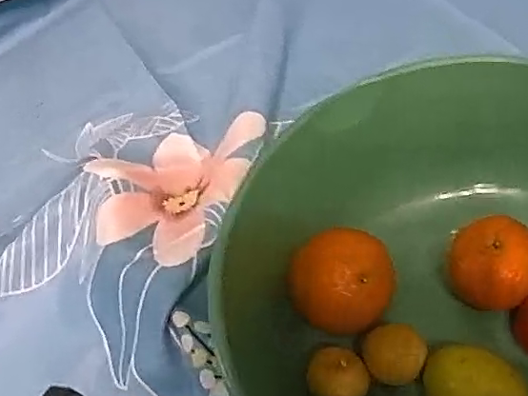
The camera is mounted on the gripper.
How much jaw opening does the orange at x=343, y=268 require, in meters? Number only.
0.045
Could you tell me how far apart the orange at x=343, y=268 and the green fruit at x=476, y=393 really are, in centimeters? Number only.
7.3
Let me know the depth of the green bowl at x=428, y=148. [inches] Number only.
10.6
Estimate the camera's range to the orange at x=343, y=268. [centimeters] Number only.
23.7
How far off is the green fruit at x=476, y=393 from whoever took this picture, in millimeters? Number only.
207
